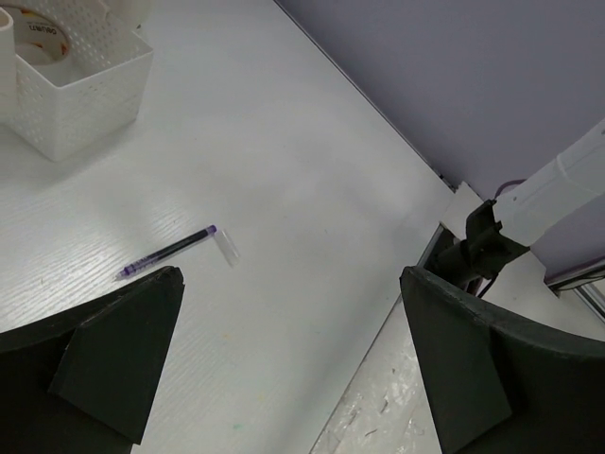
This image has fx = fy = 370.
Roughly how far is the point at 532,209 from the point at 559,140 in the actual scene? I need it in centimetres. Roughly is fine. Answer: 34 cm
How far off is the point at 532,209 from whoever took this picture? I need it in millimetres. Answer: 449 mm
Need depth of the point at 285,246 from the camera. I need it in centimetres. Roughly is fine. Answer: 47 cm
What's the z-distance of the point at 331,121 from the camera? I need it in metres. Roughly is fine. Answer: 0.67 m
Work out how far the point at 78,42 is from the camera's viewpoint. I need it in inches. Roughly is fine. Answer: 16 in
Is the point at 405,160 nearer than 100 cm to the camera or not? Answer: yes
